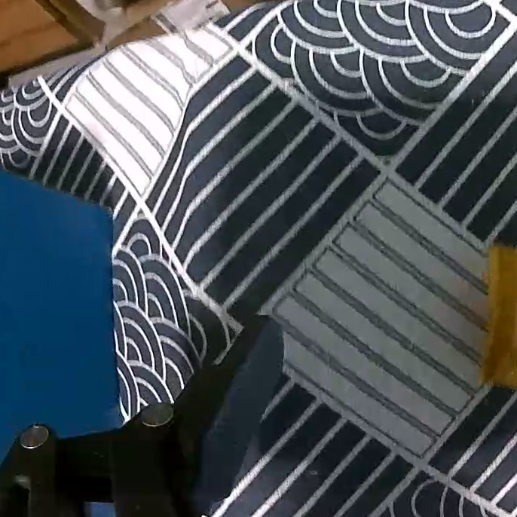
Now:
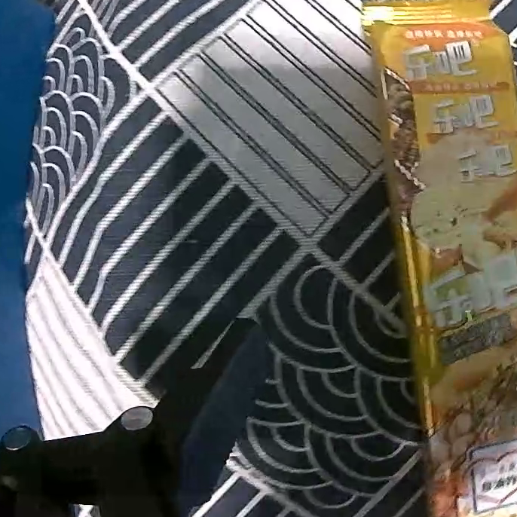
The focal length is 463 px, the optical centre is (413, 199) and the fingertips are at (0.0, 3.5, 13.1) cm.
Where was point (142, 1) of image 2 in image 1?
[214, 230]
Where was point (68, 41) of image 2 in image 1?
[132, 246]
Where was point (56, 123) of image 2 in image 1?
[140, 341]
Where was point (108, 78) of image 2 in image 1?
[195, 319]
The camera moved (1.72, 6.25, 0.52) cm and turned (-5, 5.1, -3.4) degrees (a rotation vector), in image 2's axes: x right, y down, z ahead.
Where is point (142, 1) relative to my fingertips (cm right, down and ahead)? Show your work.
In image 1: (214, 230)
Lens distortion: too large to triangulate
Depth ≈ 13.5 cm
Right of the camera ≈ -9.8 cm
Down from the camera ≈ -7.1 cm
Offset = (right, down, depth) - fingertips = (-9.8, -7.1, 13.5) - (0.0, 3.5, 13.1) = (-9.8, -10.6, 0.4) cm
If I closed now, would that point be between the fingertips? no
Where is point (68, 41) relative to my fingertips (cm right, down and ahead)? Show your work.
In image 1: (132, 246)
Lens distortion: too large to triangulate
Depth ≈ 13.9 cm
Right of the camera ≈ -13.9 cm
Down from the camera ≈ -6.4 cm
Offset = (right, down, depth) - fingertips = (-13.9, -6.4, 13.9) - (0.0, 3.5, 13.1) = (-13.9, -9.9, 0.8) cm
If I closed now, would that point be between the fingertips? no
